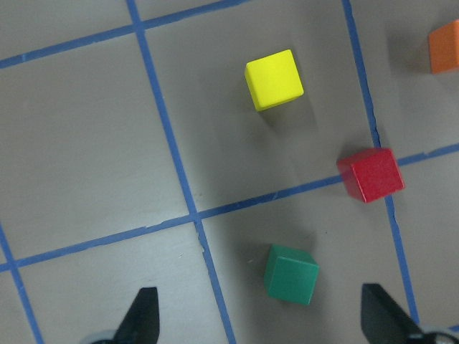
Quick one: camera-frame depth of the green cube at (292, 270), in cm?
36.8
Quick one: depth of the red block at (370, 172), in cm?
36.3
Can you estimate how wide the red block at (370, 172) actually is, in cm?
6.2
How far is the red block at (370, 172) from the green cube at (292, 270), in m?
0.138
